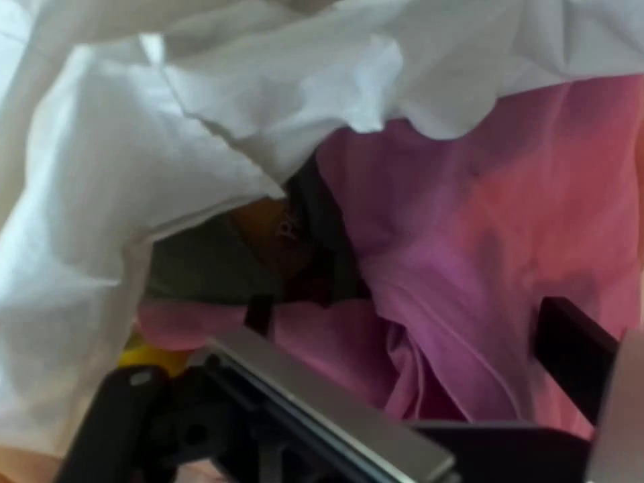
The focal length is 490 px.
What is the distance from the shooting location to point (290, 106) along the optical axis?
11.0 cm

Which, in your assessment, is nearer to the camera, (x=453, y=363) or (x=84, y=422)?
(x=84, y=422)

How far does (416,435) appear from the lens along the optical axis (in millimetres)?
78

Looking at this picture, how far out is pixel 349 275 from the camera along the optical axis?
18.9 centimetres

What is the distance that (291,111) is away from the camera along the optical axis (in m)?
0.110

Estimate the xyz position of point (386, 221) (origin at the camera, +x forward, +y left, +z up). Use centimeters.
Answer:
(15.8, -2.0, 0.7)

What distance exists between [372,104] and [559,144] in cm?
8.8

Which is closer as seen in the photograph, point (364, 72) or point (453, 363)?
point (364, 72)

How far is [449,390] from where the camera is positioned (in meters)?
0.145

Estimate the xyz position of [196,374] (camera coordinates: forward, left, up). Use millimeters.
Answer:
(112, 29, -30)

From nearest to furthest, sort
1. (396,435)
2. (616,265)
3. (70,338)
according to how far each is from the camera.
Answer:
(396,435) → (70,338) → (616,265)

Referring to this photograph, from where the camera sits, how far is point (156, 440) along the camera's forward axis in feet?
0.276

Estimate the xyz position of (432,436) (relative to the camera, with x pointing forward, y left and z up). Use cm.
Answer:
(9.1, -2.0, -3.6)

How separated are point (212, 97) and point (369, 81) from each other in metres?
0.034

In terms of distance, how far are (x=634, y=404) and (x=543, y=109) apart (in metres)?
0.099

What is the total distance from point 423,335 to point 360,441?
0.072 metres

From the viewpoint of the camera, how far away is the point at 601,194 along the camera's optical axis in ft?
0.559

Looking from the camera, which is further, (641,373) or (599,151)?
(599,151)

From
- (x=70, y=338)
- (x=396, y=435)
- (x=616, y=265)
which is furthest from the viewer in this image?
(x=616, y=265)

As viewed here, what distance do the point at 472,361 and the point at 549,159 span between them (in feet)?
0.233

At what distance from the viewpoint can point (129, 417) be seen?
0.292 feet

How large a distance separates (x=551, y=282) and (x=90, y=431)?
14.3cm

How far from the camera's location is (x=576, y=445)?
9.0 centimetres
